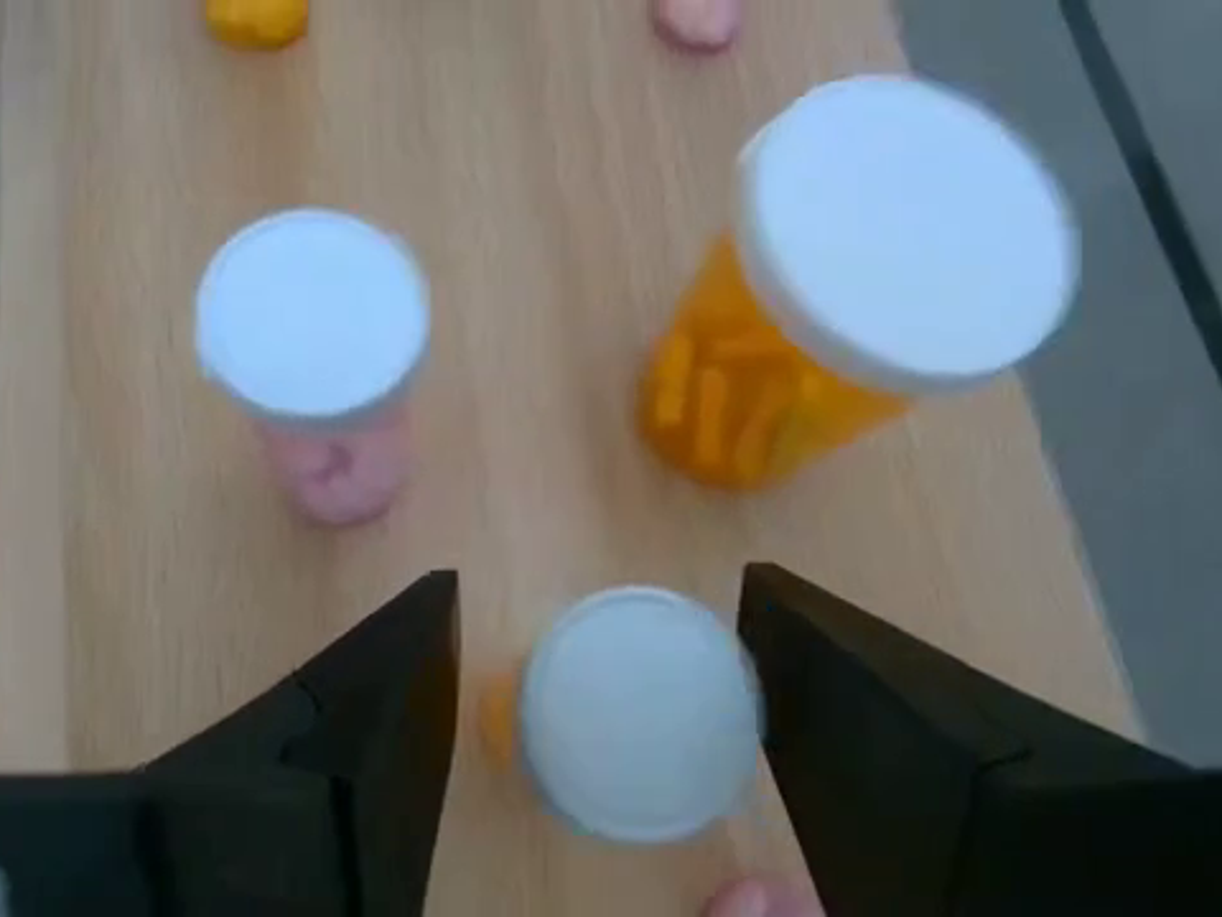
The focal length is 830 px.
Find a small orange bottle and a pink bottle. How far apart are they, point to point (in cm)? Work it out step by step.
Small orange bottle: at (640, 722), depth ≈ 8.3 cm
Pink bottle: at (311, 345), depth ≈ 9.4 cm
Gap in the image plane ≈ 5.3 cm
Depth gap = 9.4 - 8.3 = 1.1 cm
Straight-line distance = √(gap in the image plane² + depth gap²) = √(5.3² + 1.1²) = 5.4 cm
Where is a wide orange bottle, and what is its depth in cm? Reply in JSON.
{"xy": [856, 306], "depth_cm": 10.3}
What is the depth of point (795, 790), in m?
0.087
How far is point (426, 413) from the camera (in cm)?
15.4
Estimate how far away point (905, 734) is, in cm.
6.6
